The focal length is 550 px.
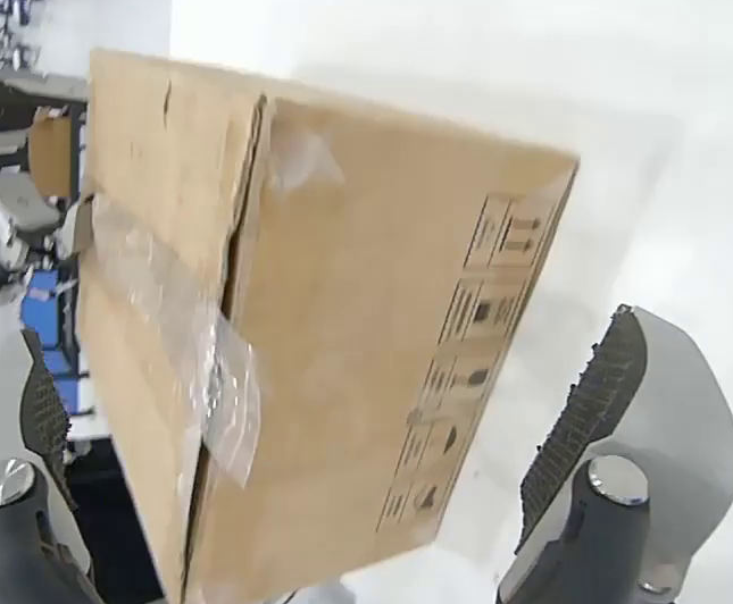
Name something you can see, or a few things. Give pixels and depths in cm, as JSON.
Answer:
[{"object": "box", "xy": [310, 305], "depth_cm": 20.5}]

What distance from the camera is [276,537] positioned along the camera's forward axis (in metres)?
0.254

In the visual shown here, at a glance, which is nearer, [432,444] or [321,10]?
[432,444]

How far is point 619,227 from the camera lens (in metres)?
0.242

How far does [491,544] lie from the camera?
1.006 feet

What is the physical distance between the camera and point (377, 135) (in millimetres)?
189

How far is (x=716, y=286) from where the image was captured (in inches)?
8.34

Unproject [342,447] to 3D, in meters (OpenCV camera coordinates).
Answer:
(-0.015, 0.068, 0.251)

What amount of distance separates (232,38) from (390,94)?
30.7cm

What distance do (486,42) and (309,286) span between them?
7.23 inches

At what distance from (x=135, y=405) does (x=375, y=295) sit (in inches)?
6.62

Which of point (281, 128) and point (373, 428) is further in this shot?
point (373, 428)

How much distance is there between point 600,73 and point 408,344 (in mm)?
148

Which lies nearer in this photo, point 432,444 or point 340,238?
point 340,238

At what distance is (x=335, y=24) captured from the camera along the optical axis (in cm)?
40.8

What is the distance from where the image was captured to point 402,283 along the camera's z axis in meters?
0.226

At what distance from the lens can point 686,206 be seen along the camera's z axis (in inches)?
8.57

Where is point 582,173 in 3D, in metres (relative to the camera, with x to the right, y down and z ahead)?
(0.095, -0.058, 0.254)
